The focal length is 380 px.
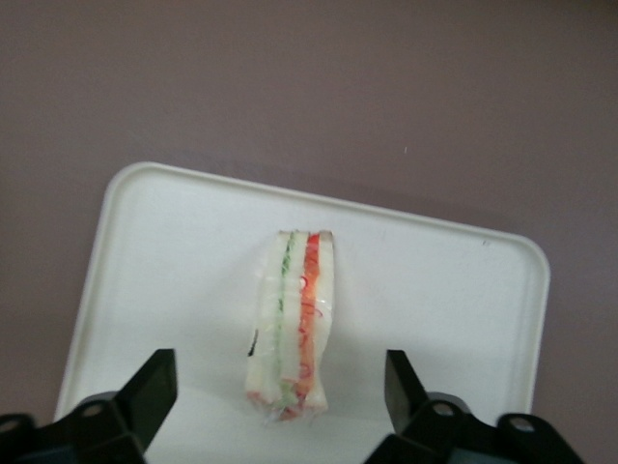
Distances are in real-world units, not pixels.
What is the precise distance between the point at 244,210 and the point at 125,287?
0.116 metres

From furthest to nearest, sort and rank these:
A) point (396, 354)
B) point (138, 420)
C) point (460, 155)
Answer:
point (460, 155), point (396, 354), point (138, 420)

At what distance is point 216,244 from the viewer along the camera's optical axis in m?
0.310

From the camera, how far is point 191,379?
0.994 feet

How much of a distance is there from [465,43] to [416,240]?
185 mm

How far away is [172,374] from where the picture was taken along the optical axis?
14.4 centimetres

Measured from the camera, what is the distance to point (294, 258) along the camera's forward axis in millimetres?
286

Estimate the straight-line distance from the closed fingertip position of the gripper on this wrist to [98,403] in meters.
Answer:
0.074

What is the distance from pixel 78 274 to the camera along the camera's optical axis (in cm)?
30.6

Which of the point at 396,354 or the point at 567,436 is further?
the point at 567,436

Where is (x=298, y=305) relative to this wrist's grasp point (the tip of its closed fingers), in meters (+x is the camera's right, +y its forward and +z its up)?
(0.003, 0.103, 0.004)

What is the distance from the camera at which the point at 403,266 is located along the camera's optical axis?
31.8 centimetres

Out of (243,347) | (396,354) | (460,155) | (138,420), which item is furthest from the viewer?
(460,155)

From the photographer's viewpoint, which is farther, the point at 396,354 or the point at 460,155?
the point at 460,155

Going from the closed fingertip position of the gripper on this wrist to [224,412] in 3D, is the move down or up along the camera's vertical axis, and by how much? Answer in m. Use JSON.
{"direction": "down", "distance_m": 0.090}

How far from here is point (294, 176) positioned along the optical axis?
31.9cm

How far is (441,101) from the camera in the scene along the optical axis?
0.330 meters

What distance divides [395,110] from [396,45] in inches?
2.34

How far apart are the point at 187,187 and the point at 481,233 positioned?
25.2 cm

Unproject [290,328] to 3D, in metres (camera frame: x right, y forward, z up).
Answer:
(-0.015, 0.261, -0.063)

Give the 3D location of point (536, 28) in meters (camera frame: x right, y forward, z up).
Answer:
(0.205, 0.340, 0.190)

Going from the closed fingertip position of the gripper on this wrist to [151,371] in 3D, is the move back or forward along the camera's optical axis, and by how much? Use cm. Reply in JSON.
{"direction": "back", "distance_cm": 3.5}

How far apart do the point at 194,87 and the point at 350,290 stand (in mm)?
218

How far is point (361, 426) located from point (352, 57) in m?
0.315

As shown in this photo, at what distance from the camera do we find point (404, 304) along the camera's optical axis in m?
0.316

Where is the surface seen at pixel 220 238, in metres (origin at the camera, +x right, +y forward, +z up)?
(-0.075, 0.311, -0.001)

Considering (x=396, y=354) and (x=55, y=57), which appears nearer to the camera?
(x=396, y=354)
